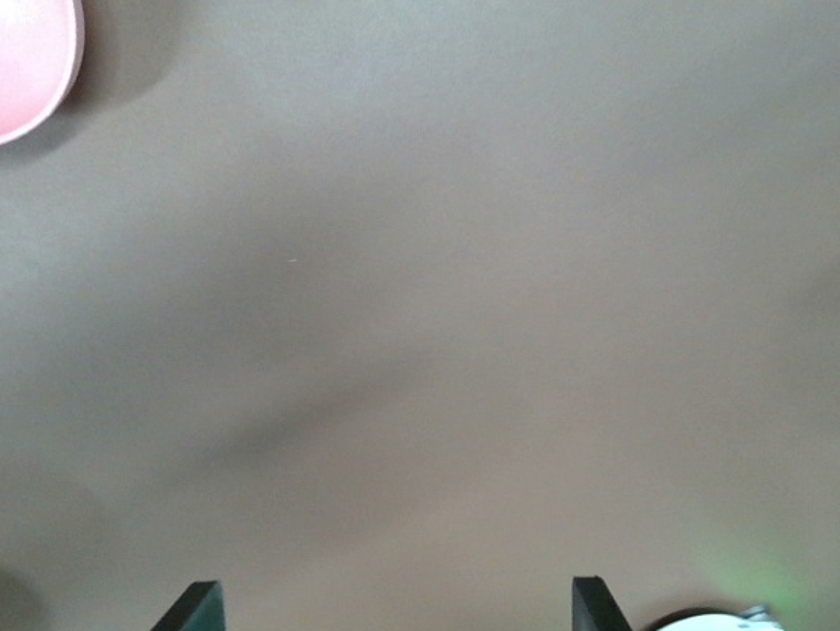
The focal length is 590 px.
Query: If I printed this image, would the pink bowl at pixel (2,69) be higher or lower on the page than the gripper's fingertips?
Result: Higher
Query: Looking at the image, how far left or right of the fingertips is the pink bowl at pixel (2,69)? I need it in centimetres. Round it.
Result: Left 21 cm
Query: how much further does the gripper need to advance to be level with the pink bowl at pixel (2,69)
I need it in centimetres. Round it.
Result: 16 cm
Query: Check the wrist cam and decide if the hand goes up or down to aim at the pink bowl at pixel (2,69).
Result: Up
